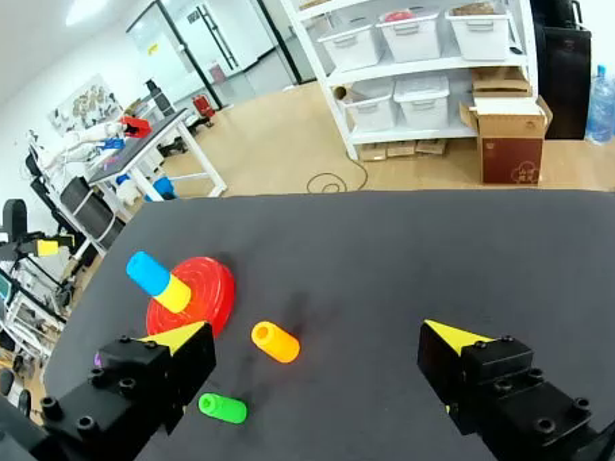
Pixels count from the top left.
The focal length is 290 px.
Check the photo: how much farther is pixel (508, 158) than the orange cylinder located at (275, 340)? roughly 28.9 in
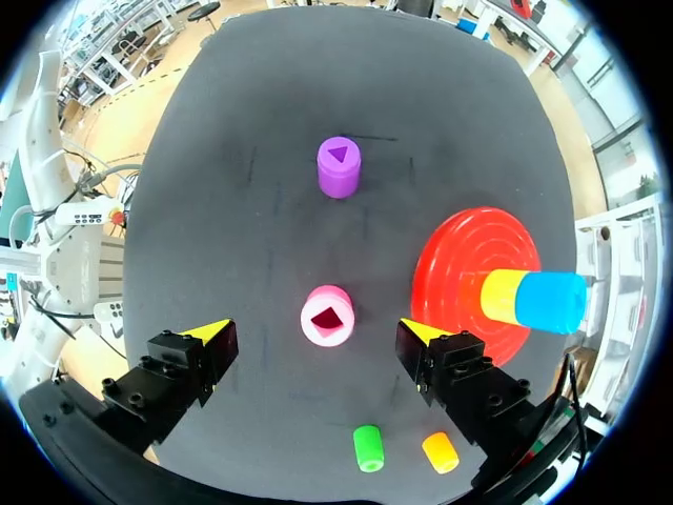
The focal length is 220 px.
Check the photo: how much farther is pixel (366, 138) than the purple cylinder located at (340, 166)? roughly 2.2 in
